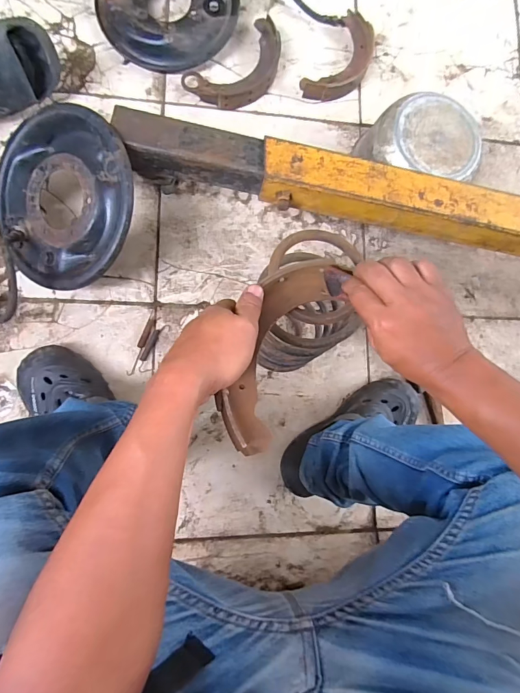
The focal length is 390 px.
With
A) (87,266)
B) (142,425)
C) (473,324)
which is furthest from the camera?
(473,324)

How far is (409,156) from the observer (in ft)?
2.196

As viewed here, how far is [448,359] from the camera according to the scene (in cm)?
33.4

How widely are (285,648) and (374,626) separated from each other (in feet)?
0.251

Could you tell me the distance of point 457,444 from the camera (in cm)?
44.4

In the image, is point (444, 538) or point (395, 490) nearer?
point (444, 538)

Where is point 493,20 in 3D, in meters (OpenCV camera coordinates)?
(0.535, -0.747, 0.884)

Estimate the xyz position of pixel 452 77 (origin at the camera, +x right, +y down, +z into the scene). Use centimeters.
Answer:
(42.4, -59.2, 85.1)

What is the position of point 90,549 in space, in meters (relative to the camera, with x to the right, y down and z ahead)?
(-0.099, 0.119, 0.226)

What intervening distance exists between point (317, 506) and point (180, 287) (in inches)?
18.42

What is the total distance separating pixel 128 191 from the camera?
55.1cm

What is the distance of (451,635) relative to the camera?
30.9 centimetres

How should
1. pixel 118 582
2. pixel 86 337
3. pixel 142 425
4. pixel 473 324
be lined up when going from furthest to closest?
pixel 473 324 > pixel 86 337 > pixel 142 425 > pixel 118 582

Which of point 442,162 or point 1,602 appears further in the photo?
point 442,162

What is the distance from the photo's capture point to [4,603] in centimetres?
22.9

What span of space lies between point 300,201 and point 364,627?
0.560m

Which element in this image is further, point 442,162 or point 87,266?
point 442,162

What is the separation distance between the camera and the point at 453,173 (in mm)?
683

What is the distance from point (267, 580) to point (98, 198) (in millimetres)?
676

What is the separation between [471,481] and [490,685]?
0.160 meters

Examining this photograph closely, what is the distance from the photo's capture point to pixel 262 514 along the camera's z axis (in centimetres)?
67.7

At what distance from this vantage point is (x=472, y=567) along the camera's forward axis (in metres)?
0.322

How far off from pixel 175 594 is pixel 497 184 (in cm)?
96.6
